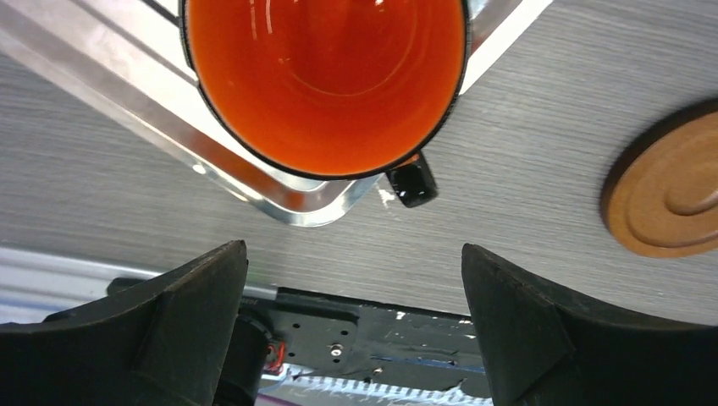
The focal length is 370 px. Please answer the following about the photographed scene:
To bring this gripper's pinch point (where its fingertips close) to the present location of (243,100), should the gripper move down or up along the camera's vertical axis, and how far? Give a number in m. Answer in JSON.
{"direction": "up", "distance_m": 0.056}

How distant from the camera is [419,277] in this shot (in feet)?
0.93

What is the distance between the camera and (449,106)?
0.391ft

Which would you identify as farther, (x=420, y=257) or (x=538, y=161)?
(x=420, y=257)

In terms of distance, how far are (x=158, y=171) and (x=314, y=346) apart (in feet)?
0.63

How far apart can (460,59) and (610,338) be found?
0.09 m

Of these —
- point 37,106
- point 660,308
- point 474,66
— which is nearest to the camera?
point 474,66

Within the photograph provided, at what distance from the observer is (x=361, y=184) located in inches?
8.96

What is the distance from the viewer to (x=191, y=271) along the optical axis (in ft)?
0.35

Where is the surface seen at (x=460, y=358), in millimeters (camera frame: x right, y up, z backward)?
(93, -140, -334)

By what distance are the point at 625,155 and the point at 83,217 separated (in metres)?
0.36

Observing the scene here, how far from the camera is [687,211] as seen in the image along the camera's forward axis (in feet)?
0.77

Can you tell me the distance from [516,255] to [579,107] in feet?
0.37

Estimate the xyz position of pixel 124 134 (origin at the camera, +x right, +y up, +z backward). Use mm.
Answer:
(-143, 44, -222)

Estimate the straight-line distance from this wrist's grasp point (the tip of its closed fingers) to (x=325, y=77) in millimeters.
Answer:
91

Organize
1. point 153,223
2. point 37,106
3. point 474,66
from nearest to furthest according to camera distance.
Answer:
point 474,66 < point 37,106 < point 153,223

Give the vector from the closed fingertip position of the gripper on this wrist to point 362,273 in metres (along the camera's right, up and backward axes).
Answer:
(0.006, -0.034, -0.132)

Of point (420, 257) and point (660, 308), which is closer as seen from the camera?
point (420, 257)

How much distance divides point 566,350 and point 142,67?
22.8 cm

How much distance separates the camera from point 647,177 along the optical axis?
218 mm

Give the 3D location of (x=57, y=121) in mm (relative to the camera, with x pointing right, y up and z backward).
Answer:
(-181, 51, -218)

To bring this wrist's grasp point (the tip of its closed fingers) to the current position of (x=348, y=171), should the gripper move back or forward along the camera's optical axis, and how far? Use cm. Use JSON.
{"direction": "back", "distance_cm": 1.8}

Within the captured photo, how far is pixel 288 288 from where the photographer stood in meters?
0.29

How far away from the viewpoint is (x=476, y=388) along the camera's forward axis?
358 millimetres

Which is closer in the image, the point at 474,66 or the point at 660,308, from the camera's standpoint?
the point at 474,66

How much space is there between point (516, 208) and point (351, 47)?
5.91 inches

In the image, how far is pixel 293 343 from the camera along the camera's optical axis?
0.32 m
